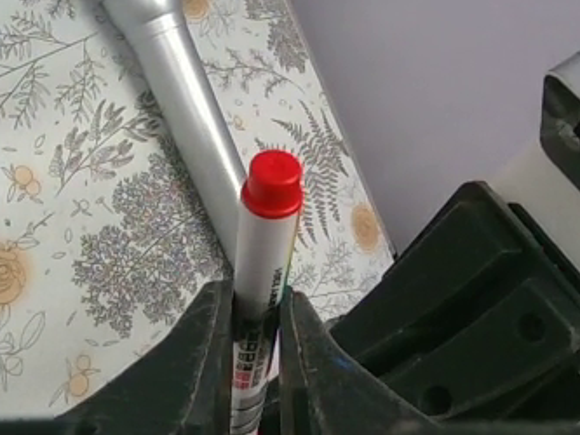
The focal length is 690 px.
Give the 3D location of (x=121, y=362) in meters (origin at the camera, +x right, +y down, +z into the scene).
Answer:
(-0.089, 0.076, 0.354)

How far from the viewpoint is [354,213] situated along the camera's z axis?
0.567 m

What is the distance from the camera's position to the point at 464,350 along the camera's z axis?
19.0 centimetres

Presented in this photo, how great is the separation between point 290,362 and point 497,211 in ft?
0.402

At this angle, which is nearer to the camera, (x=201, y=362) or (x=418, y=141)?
(x=201, y=362)

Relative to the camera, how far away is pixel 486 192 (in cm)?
20.8

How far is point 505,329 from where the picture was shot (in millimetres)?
186

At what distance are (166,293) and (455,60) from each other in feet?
1.038

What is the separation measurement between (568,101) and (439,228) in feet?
0.166

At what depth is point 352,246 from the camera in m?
0.554

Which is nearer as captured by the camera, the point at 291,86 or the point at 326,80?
the point at 291,86

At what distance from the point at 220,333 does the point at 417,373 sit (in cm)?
9.6

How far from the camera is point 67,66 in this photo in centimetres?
36.5

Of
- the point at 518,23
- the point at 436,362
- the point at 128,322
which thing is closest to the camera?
the point at 436,362

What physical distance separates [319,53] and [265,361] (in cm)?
48.7

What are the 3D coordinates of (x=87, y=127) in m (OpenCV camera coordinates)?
(-0.110, -0.049, 0.369)

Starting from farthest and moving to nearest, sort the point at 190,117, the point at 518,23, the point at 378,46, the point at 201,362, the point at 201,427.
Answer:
the point at 378,46 > the point at 518,23 > the point at 190,117 > the point at 201,362 > the point at 201,427

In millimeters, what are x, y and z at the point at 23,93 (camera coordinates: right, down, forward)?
(-135, -63, 341)

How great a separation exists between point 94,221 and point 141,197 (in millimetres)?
37

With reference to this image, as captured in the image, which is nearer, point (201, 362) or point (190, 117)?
point (201, 362)

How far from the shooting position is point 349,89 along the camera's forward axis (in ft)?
1.999

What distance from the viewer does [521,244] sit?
20.0cm

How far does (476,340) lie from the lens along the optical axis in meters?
0.189
